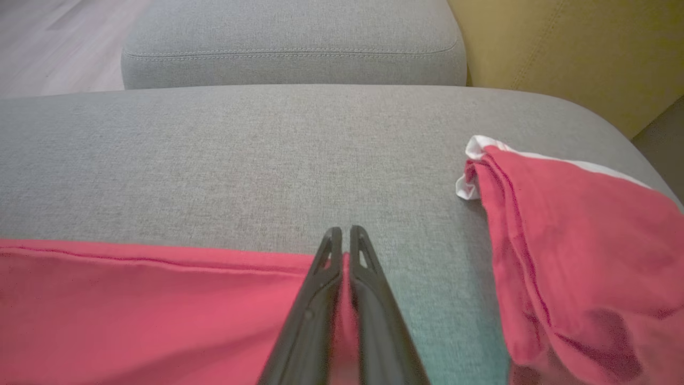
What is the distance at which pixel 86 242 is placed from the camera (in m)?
0.151

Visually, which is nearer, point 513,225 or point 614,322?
point 614,322

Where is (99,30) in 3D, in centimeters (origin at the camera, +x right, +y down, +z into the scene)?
(-106.6, -80.2, 108.3)

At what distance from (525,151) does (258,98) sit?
242 mm

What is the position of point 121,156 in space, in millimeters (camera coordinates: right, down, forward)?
(-168, -43, 195)

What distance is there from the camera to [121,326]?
5.11 inches

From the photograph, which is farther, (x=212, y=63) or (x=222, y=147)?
(x=212, y=63)

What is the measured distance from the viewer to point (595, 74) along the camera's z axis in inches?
13.22

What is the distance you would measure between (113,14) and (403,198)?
1756 millimetres

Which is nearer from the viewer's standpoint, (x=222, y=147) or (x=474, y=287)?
(x=474, y=287)

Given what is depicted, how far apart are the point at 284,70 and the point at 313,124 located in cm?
20.5

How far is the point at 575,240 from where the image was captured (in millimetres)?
113

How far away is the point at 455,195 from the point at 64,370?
0.803 feet

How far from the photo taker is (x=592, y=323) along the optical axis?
0.286ft

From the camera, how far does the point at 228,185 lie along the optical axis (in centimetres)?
18.1

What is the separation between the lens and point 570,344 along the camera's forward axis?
9.1 cm

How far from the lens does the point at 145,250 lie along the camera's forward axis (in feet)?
0.471

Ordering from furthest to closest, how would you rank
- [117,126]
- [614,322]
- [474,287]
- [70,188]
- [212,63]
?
[212,63] > [117,126] > [70,188] > [474,287] > [614,322]

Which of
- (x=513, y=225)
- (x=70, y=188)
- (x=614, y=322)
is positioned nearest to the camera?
(x=614, y=322)

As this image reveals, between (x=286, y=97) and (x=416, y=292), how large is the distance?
21.0 centimetres

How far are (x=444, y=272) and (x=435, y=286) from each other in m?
0.011

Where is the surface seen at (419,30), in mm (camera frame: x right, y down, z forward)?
(113, -267, 376)

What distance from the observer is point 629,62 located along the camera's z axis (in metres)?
0.318
